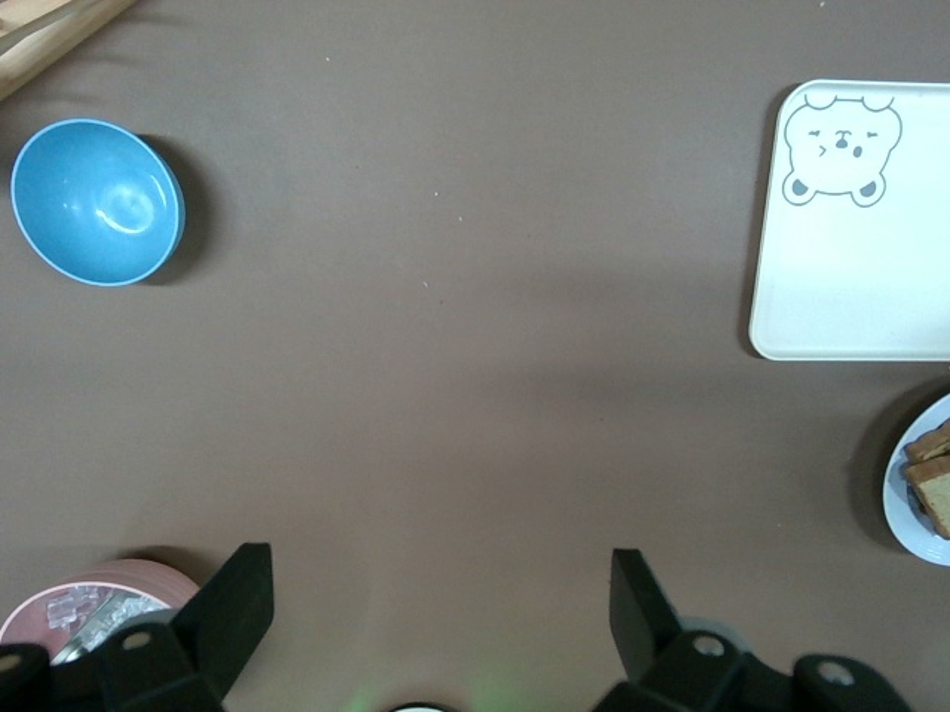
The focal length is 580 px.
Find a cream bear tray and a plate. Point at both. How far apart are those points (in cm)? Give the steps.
Cream bear tray: pixel (852, 281), depth ≈ 58.0 cm
Plate: pixel (912, 527), depth ≈ 62.5 cm
Offset across the image ≈ 28.0 cm
Depth offset = 62.5 - 58.0 = 4.5 cm
Total distance = √(offset across the image² + depth offset²) = √(28.0² + 4.5²) = 28.4 cm
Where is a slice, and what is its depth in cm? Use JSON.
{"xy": [928, 478], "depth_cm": 57.2}
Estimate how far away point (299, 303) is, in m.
0.557
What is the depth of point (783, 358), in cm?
59.2
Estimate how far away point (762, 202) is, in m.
0.558
